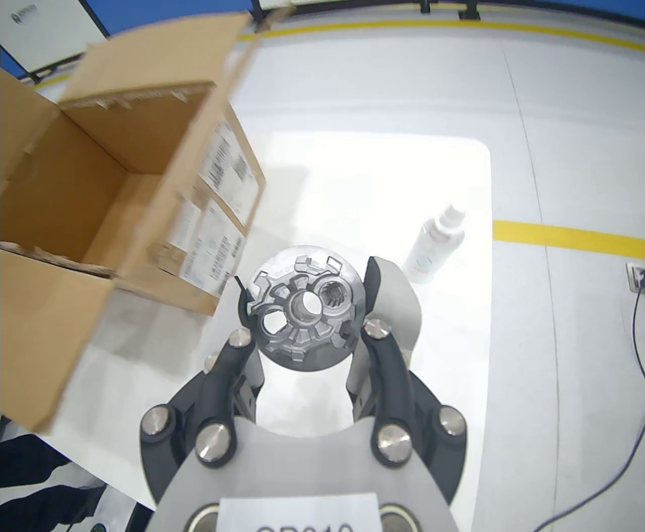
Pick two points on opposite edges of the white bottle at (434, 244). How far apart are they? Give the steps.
Physical size: about 3.6 cm
Endpoints: (419, 232), (448, 255)
Apparent size = sqrt((448 - 419)^2 + (255 - 232)^2) = 37 px
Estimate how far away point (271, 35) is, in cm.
183.1
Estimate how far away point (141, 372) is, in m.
0.34
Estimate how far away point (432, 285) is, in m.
0.30
